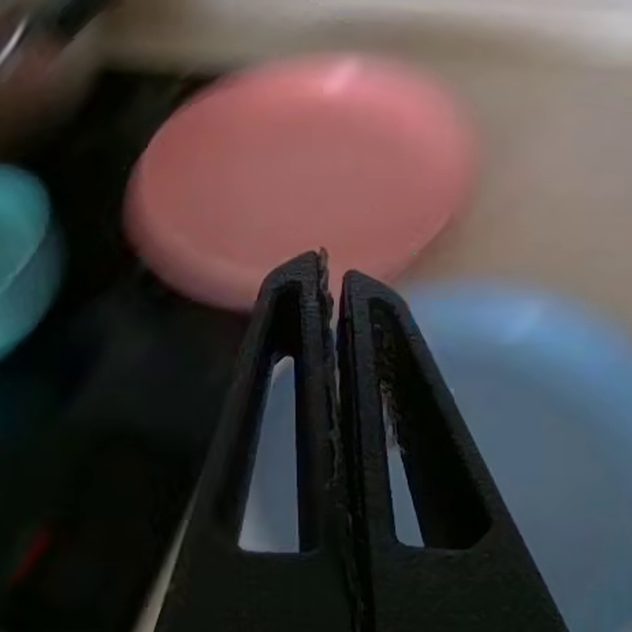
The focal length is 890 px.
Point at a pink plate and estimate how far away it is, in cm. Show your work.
Location: (311, 159)
Edge pixels: (126, 206), (475, 153)
Size in pixels = √((475 − 126)² + (206 − 153)²) = 353 px
True size ≈ 20.6 cm
Depth = focal length × true size / size in pixels = 890 × 20.6 / 353 = 51.9 cm
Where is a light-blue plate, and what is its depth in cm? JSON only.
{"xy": [567, 396], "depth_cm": 41.9}
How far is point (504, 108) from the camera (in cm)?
54.2
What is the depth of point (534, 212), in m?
0.489
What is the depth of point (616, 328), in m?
0.431
